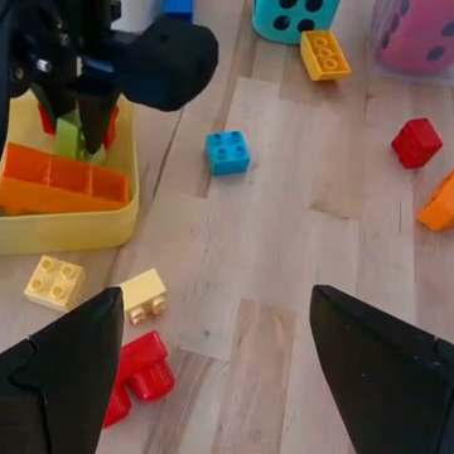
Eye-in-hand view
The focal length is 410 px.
* **the pale yellow studded plastic block at (58, 278) width (real):** 35 millimeters
* **nearest to cam (the pale yellow studded plastic block at (58, 278)|the small light-blue block at (226, 149)):** the pale yellow studded plastic block
* **viewer distance to the red block at (416, 144):** 357 millimeters
* **object width the small light-blue block at (226, 149):** 35 millimeters
